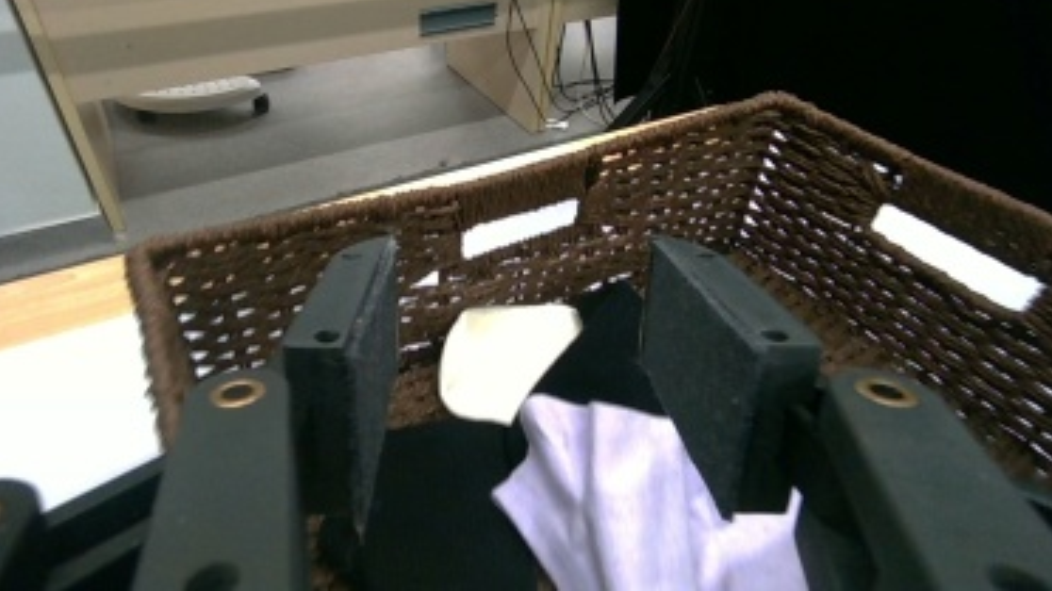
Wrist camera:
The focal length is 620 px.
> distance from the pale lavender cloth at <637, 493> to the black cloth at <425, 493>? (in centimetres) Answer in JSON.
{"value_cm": 9}
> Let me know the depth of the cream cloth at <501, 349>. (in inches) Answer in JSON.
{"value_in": 13}
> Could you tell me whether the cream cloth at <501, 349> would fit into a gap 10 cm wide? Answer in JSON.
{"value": true}
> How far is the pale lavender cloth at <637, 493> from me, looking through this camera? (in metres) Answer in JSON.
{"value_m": 0.26}
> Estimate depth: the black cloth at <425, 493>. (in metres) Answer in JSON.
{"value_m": 0.28}
